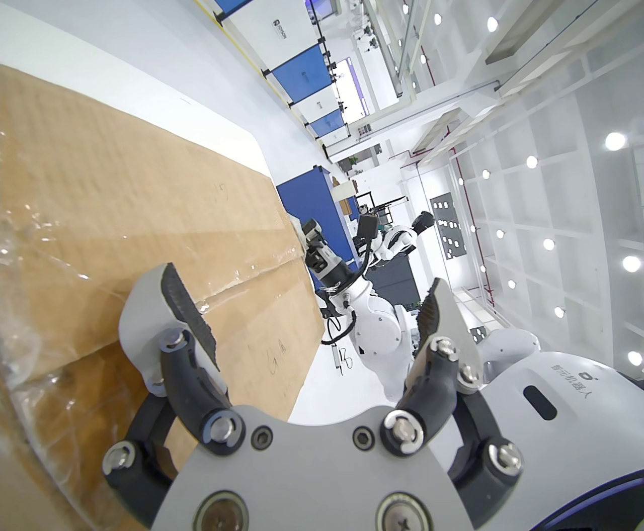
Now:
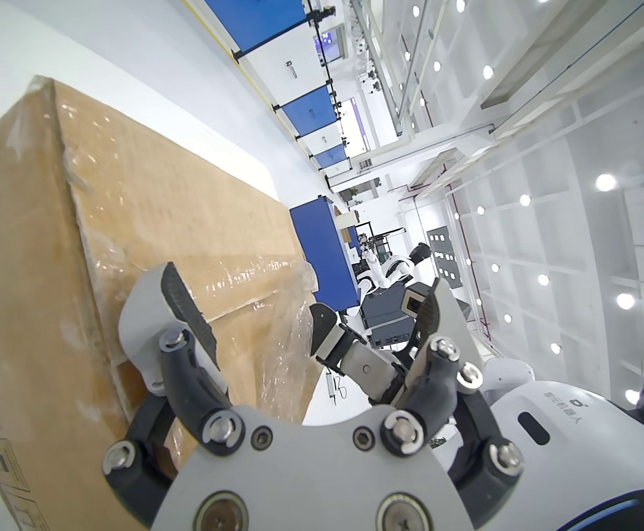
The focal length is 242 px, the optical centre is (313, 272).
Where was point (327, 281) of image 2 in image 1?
hidden
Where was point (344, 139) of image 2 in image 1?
[341, 103]
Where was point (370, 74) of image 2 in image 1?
[366, 30]
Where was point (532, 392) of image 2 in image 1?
[539, 365]
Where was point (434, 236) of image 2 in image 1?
[438, 204]
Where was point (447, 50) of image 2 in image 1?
[447, 1]
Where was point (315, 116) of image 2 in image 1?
[308, 79]
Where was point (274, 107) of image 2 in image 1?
[264, 73]
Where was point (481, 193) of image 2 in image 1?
[486, 156]
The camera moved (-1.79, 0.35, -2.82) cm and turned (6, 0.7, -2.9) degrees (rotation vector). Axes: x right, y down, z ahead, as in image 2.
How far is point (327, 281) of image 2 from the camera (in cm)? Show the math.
Match in image 1: hidden, so can't triangulate
Depth ≈ 132.6 cm
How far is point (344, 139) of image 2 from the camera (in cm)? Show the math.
Match in image 1: (341, 103)
Lens distortion: small
Corrected for the turn = (341, 103) rotated by (-6, -0.7, 2.9) degrees = (344, 140)
Shift in y = 140 - 139 = 1 px, too small to triangulate
Depth ≈ 558.6 cm
